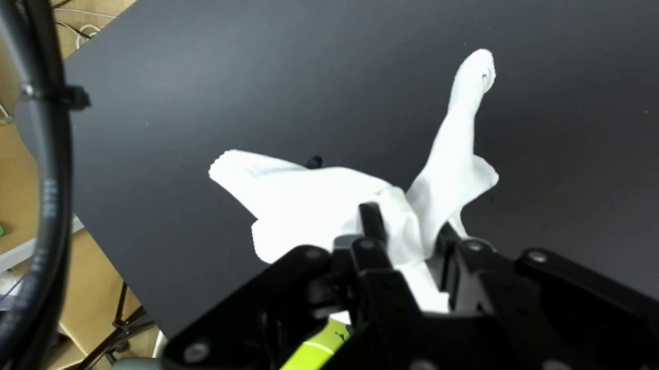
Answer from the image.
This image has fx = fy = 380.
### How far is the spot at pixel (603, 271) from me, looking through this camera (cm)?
Depth: 40.3 centimeters.

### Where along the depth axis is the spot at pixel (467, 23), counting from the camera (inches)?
13.7 inches or so.

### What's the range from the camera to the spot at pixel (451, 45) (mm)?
Maybe 357 millimeters.

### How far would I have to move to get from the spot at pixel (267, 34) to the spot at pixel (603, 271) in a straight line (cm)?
It comes to 43.5 centimeters.

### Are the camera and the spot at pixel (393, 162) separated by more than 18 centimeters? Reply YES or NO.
YES

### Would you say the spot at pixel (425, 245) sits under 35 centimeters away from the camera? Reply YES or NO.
YES

